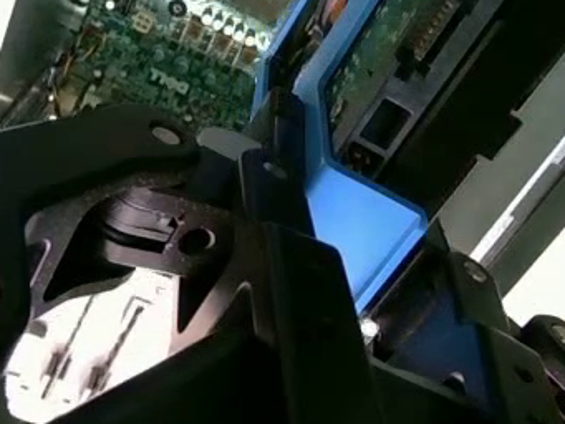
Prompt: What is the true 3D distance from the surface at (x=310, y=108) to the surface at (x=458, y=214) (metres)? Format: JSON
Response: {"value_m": 0.238}

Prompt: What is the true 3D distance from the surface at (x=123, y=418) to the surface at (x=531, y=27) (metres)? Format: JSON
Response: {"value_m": 0.095}

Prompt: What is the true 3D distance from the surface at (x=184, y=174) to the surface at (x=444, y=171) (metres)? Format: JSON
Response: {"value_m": 0.055}

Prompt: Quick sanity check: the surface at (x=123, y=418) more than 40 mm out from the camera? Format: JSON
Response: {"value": true}

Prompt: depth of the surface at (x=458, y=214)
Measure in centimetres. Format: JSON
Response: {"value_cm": 36.8}

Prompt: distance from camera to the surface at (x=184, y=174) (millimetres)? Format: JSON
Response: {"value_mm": 109}

